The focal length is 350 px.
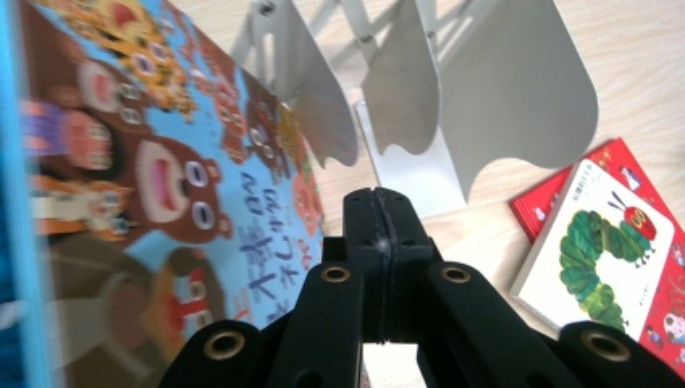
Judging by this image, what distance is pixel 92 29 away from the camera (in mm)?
121

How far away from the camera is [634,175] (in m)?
0.403

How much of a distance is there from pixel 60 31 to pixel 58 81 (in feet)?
0.061

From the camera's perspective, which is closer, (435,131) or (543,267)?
(435,131)

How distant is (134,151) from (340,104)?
4.99 inches

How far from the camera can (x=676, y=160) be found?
0.434m

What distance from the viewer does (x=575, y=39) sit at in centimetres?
44.7

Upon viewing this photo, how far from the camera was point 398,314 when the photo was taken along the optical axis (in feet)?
0.278

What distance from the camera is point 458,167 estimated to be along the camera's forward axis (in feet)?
1.202

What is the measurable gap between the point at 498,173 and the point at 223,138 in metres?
0.305

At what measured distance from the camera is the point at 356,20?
0.812ft

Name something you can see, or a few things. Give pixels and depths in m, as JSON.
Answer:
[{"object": "picture book", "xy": [162, 177], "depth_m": 0.131}]

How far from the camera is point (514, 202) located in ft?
1.205

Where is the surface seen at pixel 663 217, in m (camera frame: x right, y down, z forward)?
(0.355, 0.026, 0.386)

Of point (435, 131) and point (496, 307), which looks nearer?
point (496, 307)

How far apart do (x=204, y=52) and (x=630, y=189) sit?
1.511 feet

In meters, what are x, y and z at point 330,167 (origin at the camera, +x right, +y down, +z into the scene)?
(-0.012, -0.027, 0.348)

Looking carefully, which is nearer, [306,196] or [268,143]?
[268,143]
